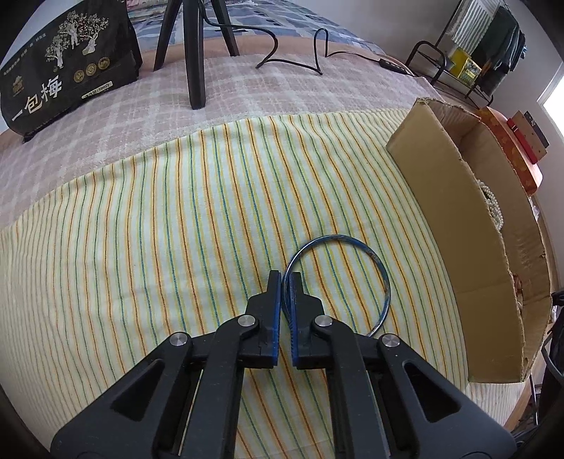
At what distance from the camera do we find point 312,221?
0.14 meters

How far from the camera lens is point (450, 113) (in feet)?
0.51

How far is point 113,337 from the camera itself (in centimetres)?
8.3

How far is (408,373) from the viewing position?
0.05m

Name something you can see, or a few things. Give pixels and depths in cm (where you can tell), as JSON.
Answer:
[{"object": "black bag", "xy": [67, 64]}, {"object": "cable", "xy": [299, 63]}, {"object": "rack", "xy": [442, 66]}, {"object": "thin blue bangle", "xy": [382, 274]}, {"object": "cardboard box", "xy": [455, 226], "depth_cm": 12.3}, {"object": "striped cloth", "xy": [159, 230], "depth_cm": 11.6}]

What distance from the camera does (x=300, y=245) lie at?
0.13m

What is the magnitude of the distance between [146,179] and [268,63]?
8.42 inches

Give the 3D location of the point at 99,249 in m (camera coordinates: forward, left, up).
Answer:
(0.101, 0.117, -0.017)

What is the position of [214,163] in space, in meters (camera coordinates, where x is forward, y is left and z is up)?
(0.142, 0.048, 0.041)

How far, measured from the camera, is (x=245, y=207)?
0.432ft

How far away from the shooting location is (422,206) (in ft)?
0.51

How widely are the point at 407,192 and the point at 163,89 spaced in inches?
10.58

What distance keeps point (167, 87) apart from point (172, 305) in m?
0.22

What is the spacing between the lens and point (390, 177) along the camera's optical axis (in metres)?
0.17

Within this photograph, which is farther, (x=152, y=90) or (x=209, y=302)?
(x=152, y=90)

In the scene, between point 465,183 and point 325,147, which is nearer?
point 465,183

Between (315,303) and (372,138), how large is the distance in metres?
0.17
